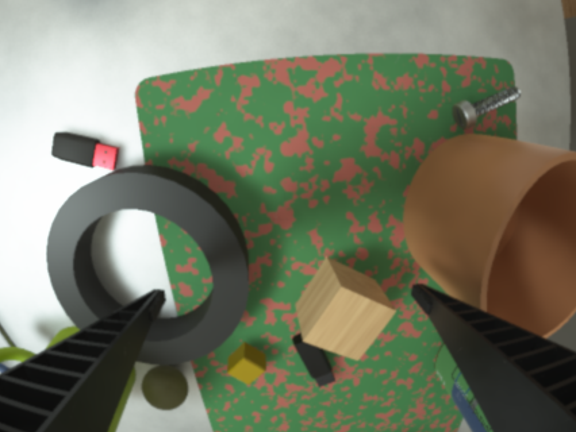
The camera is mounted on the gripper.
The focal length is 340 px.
* **the ball at (165, 388) → the bolt at (469, 114) length:** 231 mm
* **camera depth of the mug at (533, 245):** 176 mm
* **the USB stick at (314, 361) z distance from camera:** 200 mm
* **the block at (342, 311) to the mug at (533, 245) straight line:** 130 mm
* **nearest to cam (the block at (342, 311)|the cube at (246, 363)):** the block
* **the bolt at (469, 114) camera range:** 159 mm
* **point-to-point distance the spot at (384, 10)–the spot at (268, 169):** 107 mm
